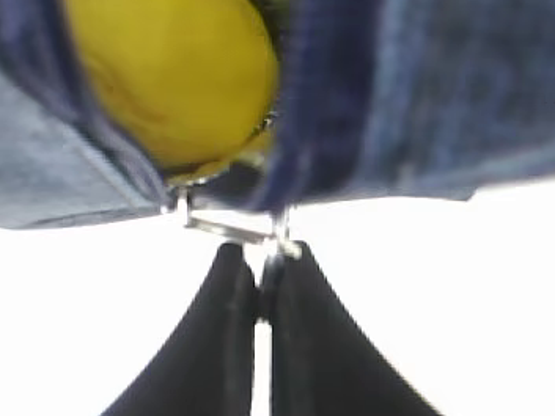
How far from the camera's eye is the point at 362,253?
0.205 metres

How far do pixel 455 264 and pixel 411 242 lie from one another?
0.012 meters

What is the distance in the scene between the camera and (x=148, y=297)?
21.9cm

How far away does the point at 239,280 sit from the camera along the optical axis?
0.337 ft

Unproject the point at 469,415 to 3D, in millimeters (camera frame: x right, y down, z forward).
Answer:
(48, 52, 202)

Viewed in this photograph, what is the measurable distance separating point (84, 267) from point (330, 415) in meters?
0.160

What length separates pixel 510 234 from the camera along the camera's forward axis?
0.196 metres

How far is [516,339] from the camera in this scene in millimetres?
198

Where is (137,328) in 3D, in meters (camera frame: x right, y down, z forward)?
(-0.039, 0.034, 0.221)

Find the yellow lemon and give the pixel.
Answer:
(162, 21)

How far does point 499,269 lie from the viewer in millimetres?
198

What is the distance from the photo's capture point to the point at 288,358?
8.8cm

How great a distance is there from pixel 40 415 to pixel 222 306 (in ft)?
0.512

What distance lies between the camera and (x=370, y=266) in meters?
0.205

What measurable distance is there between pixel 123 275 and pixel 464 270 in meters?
0.093
